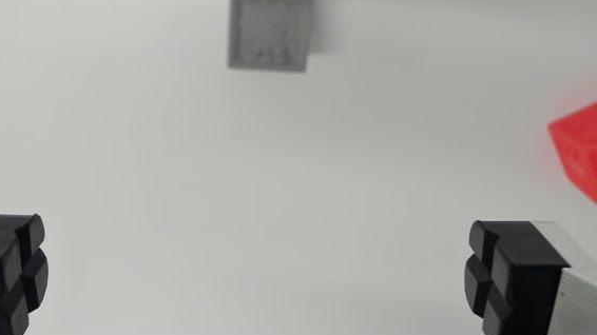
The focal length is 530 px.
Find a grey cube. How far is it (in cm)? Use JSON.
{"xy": [270, 11], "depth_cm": 35.5}
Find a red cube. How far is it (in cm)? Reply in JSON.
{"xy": [574, 132], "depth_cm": 39.9}
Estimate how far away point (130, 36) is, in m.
0.412
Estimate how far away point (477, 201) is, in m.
0.446
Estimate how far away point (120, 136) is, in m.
0.435
